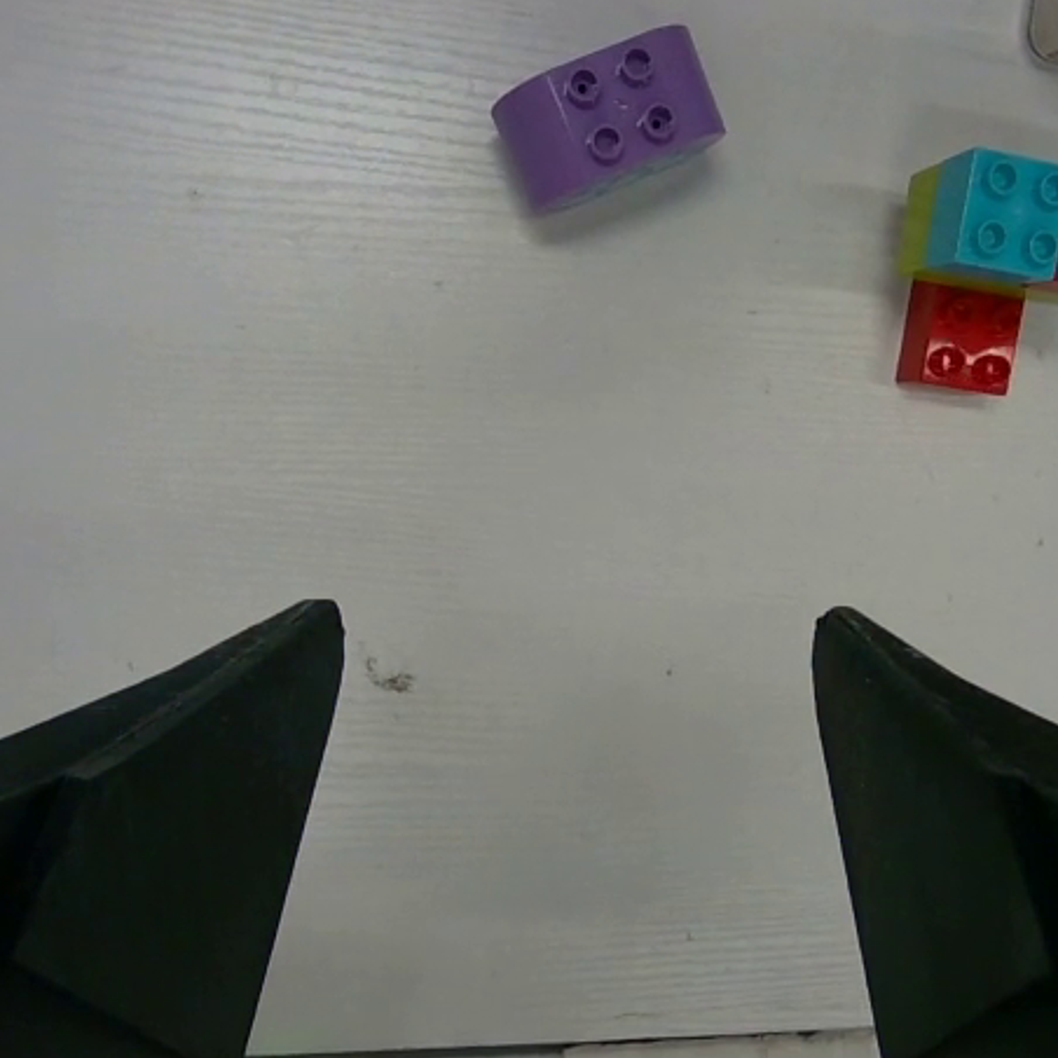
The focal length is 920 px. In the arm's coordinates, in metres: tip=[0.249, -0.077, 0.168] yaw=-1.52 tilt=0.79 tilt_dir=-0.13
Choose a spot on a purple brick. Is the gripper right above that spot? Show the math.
Purple brick: pixel (626, 108)
Where the gripper would land: (504, 520)
Gap right in the picture ≈ 0.030 m
Gap up in the picture ≈ 0.119 m
Picture right, in the arm's axes = (cos(yaw), sin(yaw)) = (cos(-1.52), sin(-1.52)) = (0.051, -0.999)
Picture up, in the arm's axes = (-sin(yaw), cos(yaw)) = (0.999, 0.051)
Move = gap right × picture right + gap up × picture up = 0.030 × (0.051, -0.999) + 0.119 × (0.999, 0.051) = (0.120, -0.024) m
Goal = tip + move = (0.249, -0.077) + (0.120, -0.024) = (0.369, -0.101) m
Length of the move = √(0.120² + (-0.024)²) = 0.122 m
Lined up (within 0.02 m)? 0.122 ≥ 0.02, so no
